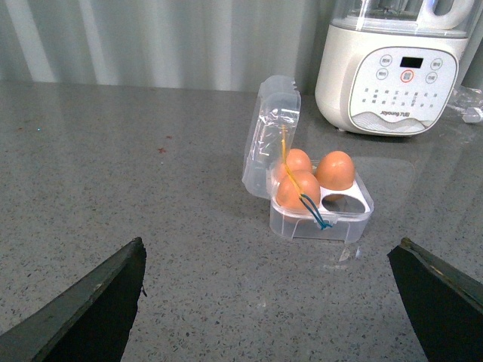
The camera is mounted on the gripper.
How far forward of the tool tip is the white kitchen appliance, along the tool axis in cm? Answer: To be level with the white kitchen appliance, the gripper must still advance 38.6 cm.
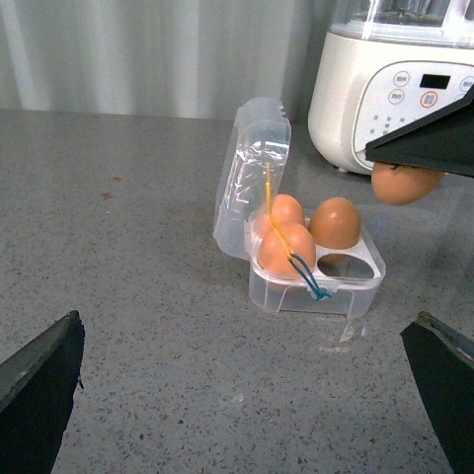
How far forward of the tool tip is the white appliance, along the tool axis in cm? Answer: To be level with the white appliance, the gripper must still advance 39.2 cm.
